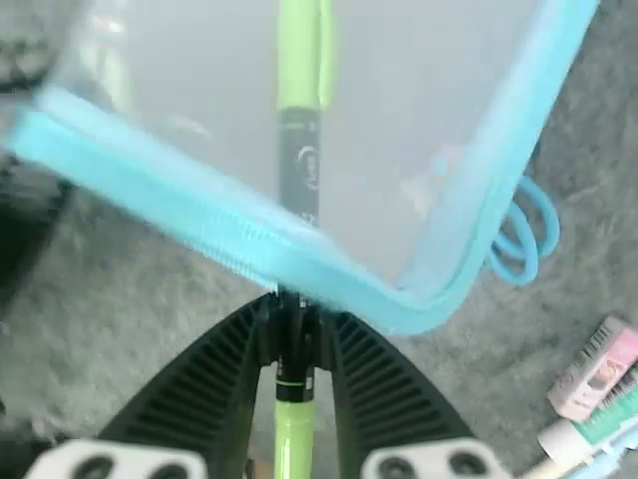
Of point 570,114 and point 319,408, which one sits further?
point 319,408

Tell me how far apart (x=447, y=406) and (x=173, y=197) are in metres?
0.086

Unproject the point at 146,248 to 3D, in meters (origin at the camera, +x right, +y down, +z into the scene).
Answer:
(-0.093, 0.005, 0.230)

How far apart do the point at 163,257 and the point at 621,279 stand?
9.36 inches

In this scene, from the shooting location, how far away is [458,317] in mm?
243

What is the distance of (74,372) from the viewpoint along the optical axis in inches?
10.08

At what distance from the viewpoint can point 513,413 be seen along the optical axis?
0.264 metres

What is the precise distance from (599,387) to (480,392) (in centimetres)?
6.1

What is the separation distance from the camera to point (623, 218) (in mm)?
224

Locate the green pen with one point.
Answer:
(297, 60)

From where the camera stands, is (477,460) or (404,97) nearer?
(477,460)

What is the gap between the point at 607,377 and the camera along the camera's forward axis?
0.788ft

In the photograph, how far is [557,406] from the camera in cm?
25.4

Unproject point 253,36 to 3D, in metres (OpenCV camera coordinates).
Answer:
(-0.032, -0.088, 0.194)

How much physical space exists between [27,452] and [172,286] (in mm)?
154

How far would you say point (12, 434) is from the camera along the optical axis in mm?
271

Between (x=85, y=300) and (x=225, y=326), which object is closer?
(x=225, y=326)

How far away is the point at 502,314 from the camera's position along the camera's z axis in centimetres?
24.2
